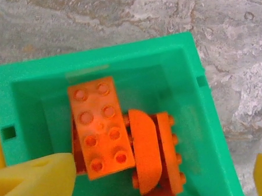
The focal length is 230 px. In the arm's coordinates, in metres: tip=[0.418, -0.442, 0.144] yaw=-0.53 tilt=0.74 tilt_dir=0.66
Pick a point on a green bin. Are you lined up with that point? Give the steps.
Green bin: pixel (24, 77)
Where the gripper would land if lowered vertically: (131, 153)
Offset right in the picture ≈ -0.064 m
Offset up in the picture ≈ 0.041 m
Picture right, in the arm's axes = (cos(yaw), sin(yaw)) = (cos(-0.53), sin(-0.53)) = (0.863, -0.506)
Picture up, in the arm's axes = (-sin(yaw), cos(yaw)) = (0.506, 0.863)
Move = offset right × picture right + offset up × picture up = -0.064 × (0.863, -0.506) + 0.041 × (0.506, 0.863) = (-0.034, 0.068) m
Target = tip + move = (0.418, -0.442) + (-0.034, 0.068) = (0.384, -0.374) m
Distance to move = √((-0.034)² + 0.068²) = 0.076 m
Lined up (within 0.02 m)? 0.076 ≥ 0.02, so no
